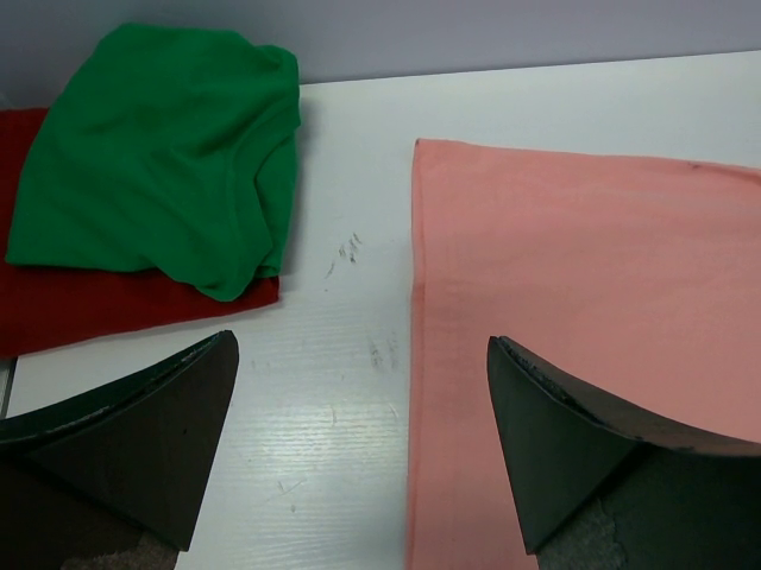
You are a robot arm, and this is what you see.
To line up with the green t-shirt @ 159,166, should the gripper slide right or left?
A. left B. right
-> A
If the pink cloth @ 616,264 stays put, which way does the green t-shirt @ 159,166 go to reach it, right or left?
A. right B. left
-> A
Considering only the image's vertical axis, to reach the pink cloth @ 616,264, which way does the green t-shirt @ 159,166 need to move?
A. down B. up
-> A
